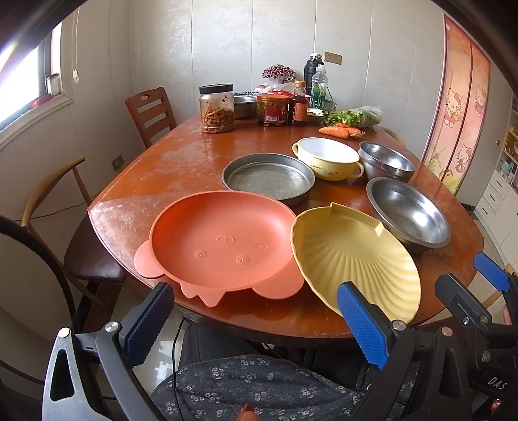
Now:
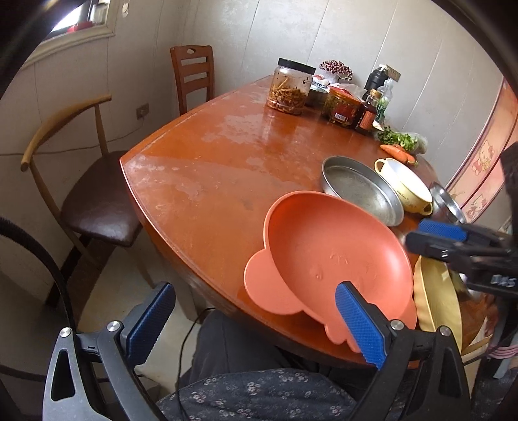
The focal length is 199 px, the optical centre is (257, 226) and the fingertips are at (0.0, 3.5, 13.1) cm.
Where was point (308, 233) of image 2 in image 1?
[199, 225]
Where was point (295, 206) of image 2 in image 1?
[185, 207]
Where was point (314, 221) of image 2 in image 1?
[205, 215]
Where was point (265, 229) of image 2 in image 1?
[151, 230]
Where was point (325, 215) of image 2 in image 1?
[214, 207]
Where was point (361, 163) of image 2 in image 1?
[271, 153]
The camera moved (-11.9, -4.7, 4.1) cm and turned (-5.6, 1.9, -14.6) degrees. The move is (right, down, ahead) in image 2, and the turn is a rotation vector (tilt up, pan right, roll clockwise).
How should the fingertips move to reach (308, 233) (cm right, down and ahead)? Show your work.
Match in image 1: (199, 225)
Lens distortion: small
With the camera's turn undone = (199, 225) rotated by (5.6, -1.9, 14.6) degrees = (196, 190)
Parallax in x = 196 - 308 = -112 px
Pixels from centre = 196 - 257 = -61 px
Depth = (focal length · move right - pixels from centre · move ahead) / parallax = (199 · (-11.9) - (-61) · 4.1) / (-112) = (-2368.1 - (-250.1)) / (-112) = -2118 / (-112) = 18.9 cm
Right of the camera ≈ 5.0 cm
Down from the camera ≈ 0.7 cm
From the fingertips = (right, down, depth) - fingertips = (5.0, 0.7, 18.9) - (0.0, 3.5, 13.1) = (5.0, -2.8, 5.8) cm
Is that point where the fingertips would close? no
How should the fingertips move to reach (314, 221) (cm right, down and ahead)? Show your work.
Match in image 1: (205, 215)
Lens distortion: small
With the camera's turn undone = (205, 215) rotated by (5.6, -1.9, 14.6) degrees = (204, 181)
Parallax in x = 204 - 314 = -110 px
Pixels from centre = 204 - 257 = -53 px
Depth = (focal length · move right - pixels from centre · move ahead) / parallax = (199 · (-11.9) - (-53) · 4.1) / (-110) = (-2368.1 - (-217.3)) / (-110) = -2150.8 / (-110) = 19.6 cm
Right of the camera ≈ 5.8 cm
Down from the camera ≈ -0.5 cm
From the fingertips = (right, down, depth) - fingertips = (5.8, -0.5, 19.6) - (0.0, 3.5, 13.1) = (5.8, -4.0, 6.5) cm
Is that point where the fingertips would close? no
